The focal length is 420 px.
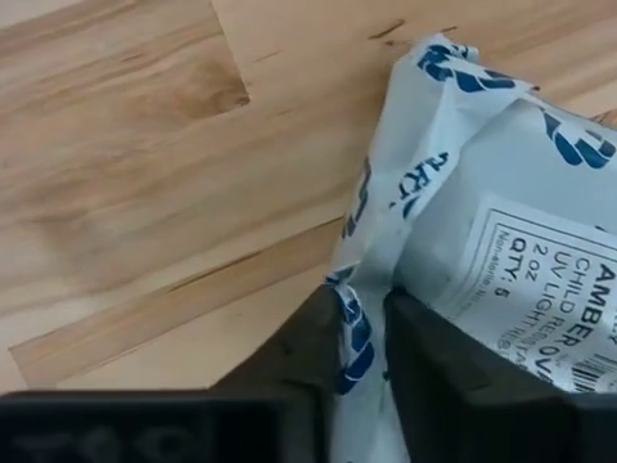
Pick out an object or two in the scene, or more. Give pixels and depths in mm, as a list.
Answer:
- packet (530, 272): 88 mm

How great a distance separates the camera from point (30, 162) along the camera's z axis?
121 mm

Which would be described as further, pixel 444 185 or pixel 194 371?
pixel 194 371

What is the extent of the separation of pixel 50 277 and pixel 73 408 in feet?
0.348

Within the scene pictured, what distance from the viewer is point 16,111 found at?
0.120m

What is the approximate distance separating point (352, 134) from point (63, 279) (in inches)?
3.79

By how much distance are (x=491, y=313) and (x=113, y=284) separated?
0.345ft

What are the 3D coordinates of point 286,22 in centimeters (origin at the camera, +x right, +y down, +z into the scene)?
(-0.6, -6.0, 12.1)

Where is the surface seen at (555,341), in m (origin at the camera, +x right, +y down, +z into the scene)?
(0.056, 0.025, 0.091)

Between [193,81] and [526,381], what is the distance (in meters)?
0.111

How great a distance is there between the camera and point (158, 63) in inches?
4.73

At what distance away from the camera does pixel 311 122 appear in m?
0.124

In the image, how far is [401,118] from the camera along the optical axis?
93mm

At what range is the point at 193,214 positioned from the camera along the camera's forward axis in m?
0.125

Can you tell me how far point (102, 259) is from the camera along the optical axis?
0.125 metres

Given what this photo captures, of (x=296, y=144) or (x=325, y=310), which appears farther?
(x=296, y=144)

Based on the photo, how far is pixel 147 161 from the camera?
12.3 centimetres

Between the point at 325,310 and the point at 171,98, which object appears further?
the point at 171,98
